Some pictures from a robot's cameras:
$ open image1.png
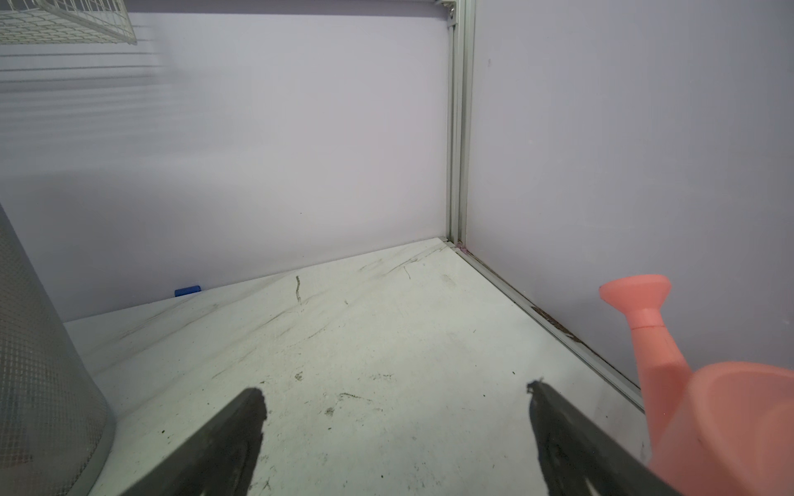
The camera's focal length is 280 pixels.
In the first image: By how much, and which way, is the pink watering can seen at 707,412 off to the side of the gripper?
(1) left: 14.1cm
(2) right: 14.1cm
(2) right: 14.1cm
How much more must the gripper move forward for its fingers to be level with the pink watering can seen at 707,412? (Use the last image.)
1.5cm
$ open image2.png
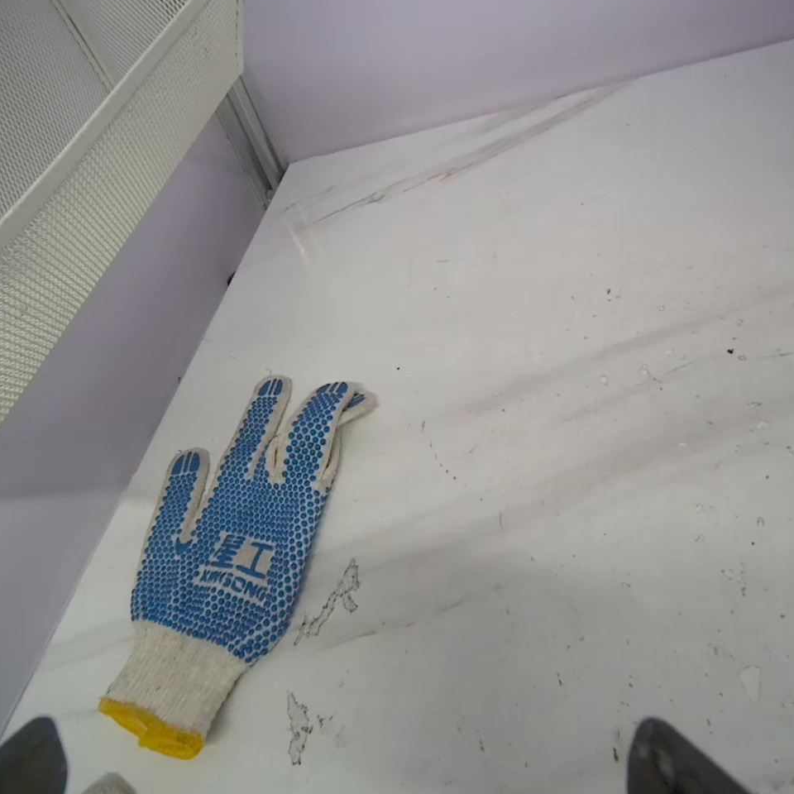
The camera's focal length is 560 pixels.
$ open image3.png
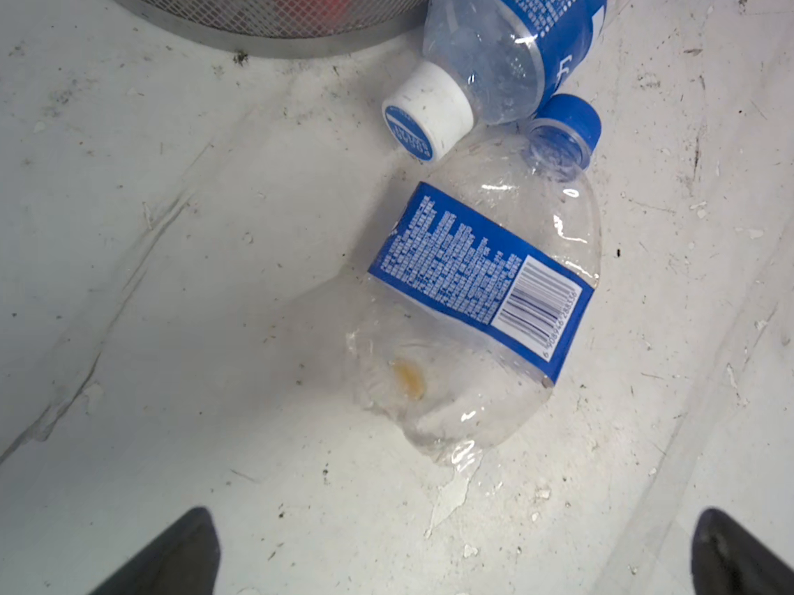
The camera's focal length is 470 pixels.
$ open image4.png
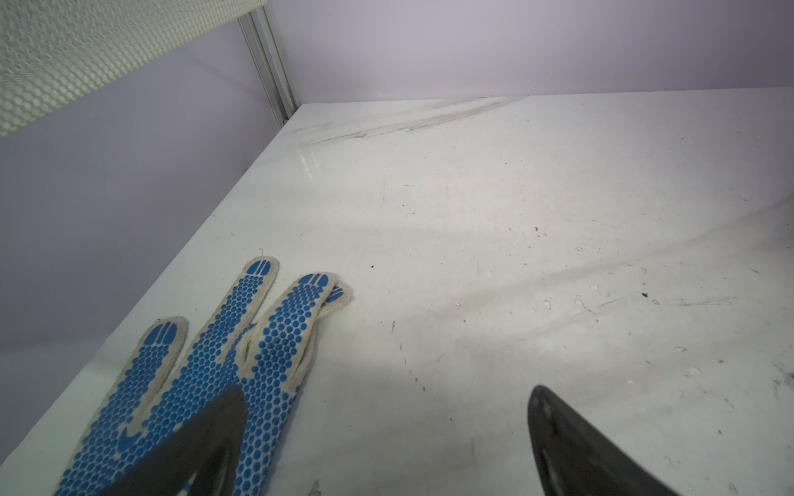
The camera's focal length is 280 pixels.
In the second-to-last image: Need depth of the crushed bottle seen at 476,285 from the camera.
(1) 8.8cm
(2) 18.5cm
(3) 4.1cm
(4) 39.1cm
(2) 18.5cm
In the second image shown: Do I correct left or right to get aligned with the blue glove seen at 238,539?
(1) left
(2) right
(1) left
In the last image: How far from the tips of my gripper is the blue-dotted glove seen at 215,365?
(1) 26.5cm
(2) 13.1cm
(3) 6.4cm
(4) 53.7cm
(2) 13.1cm
